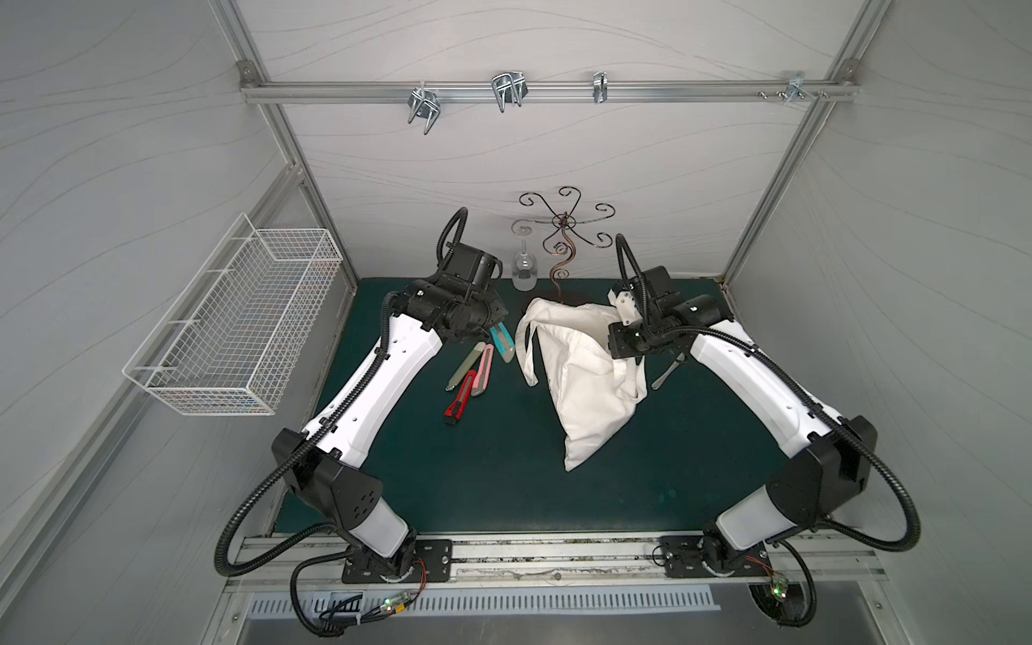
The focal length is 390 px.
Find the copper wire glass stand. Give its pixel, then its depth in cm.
(558, 241), 85.5 cm
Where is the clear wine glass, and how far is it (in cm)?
(522, 268), 97.0 cm
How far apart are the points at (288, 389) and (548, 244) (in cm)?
55.8
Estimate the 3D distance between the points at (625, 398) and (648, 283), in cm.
29.2
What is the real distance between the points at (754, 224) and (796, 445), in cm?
83.3
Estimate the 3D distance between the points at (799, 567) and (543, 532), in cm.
47.6
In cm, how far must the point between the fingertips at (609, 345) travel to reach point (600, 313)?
7.1
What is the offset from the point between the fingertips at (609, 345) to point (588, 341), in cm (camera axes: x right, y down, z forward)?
-5.5, -1.3, -6.0
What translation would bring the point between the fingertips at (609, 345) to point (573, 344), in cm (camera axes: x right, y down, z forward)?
-8.4, -0.8, -6.2
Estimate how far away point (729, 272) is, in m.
1.236
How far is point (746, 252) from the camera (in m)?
1.164
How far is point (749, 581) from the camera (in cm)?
73.9
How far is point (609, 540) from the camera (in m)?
0.789
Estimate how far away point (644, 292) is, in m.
0.639
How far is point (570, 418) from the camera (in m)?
0.805
